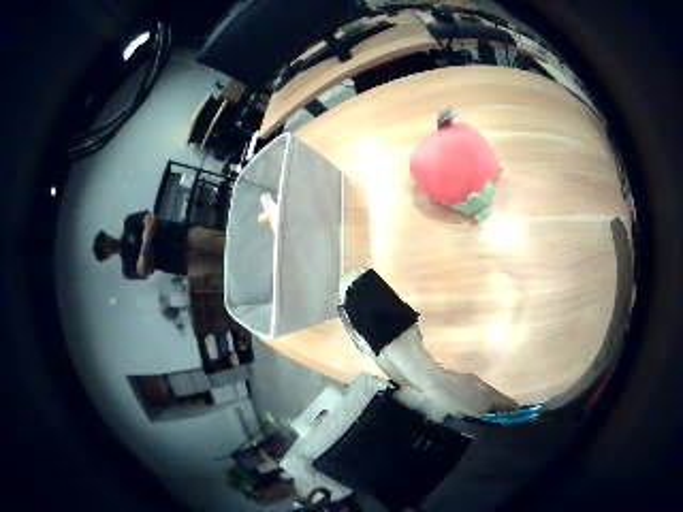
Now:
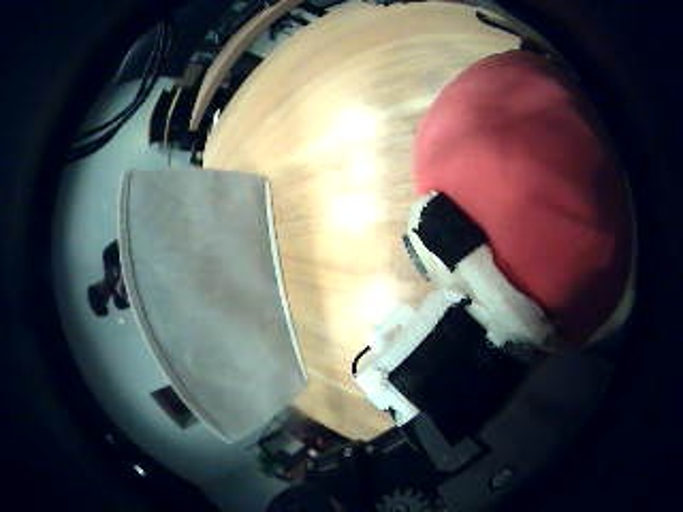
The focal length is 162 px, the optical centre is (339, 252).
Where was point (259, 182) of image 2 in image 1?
[340, 174]
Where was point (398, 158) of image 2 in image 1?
[408, 167]
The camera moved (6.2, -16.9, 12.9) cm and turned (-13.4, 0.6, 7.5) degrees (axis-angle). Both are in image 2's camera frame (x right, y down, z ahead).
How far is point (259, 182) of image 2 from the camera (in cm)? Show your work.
Match in image 1: (340, 174)
Lens distortion: too large to triangulate
Depth by eye ~ 16.5 cm
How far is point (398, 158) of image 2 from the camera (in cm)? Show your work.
Match in image 1: (408, 167)
Lens distortion: too large to triangulate
Depth by eye ~ 9.5 cm
